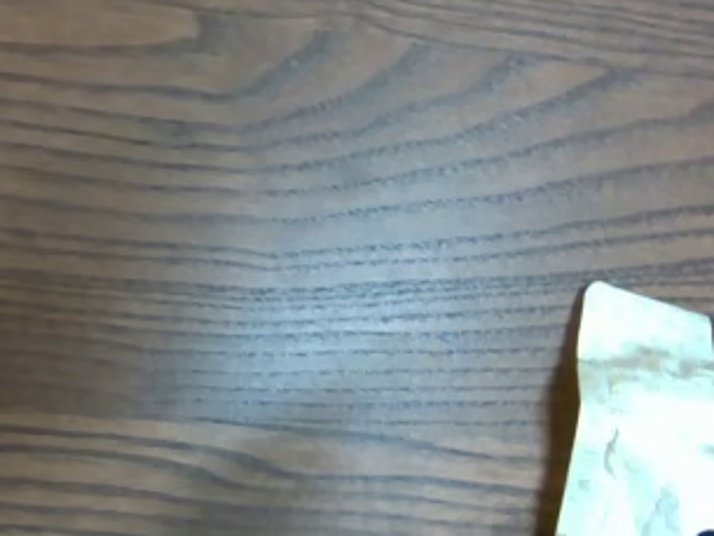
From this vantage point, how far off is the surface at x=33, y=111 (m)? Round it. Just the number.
0.21
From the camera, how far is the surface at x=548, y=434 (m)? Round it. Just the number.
0.24
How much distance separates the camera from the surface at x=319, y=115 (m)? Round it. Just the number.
0.23
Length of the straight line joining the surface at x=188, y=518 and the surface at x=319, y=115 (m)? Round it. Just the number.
0.13
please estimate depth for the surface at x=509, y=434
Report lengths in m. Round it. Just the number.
0.24
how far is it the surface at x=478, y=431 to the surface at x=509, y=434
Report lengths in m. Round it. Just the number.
0.01
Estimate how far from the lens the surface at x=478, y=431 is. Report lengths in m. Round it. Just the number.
0.23
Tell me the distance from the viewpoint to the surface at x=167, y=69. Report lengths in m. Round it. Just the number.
0.22
